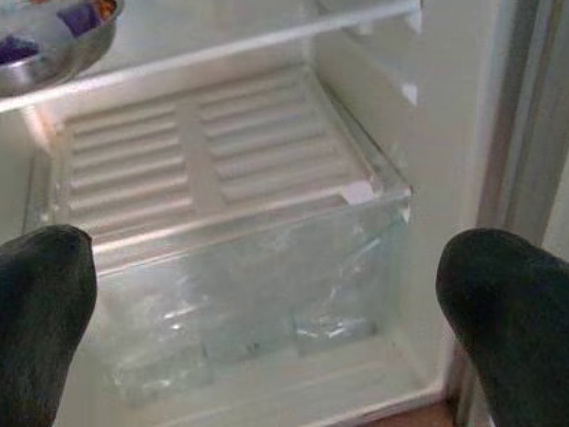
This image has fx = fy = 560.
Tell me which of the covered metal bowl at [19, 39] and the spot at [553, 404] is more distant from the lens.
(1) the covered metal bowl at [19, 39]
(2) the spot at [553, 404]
(1) the covered metal bowl at [19, 39]
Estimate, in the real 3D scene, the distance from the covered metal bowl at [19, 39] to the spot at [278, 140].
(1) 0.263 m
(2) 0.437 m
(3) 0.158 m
(1) 0.263 m
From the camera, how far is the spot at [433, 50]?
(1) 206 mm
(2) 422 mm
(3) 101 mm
(2) 422 mm
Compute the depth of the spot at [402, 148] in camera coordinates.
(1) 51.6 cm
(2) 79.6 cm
(1) 51.6 cm
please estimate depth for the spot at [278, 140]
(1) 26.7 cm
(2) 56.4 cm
(2) 56.4 cm
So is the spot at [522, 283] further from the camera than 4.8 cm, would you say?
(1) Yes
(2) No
(1) Yes
